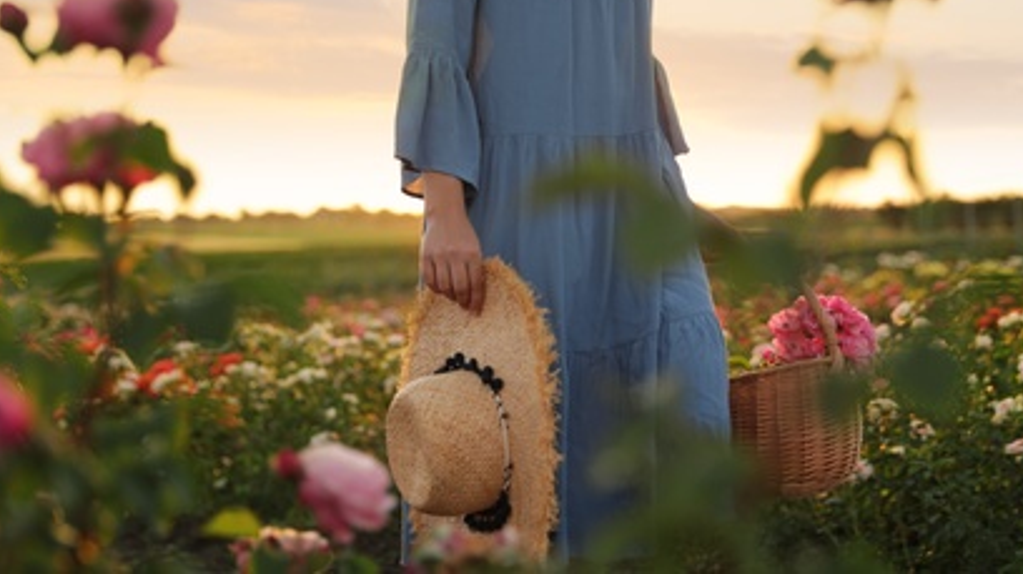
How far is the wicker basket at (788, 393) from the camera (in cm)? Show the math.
Endpoints: (804, 290), (858, 457)
True size ≈ 29.9 cm
Size in the image = √((858 - 804)² + (457 - 290)²) = 176 px
Focal length ≈ 1860 px
Distance = focal length × true size / size in the image = 1860 × 29.9 / 176 = 316.0 cm
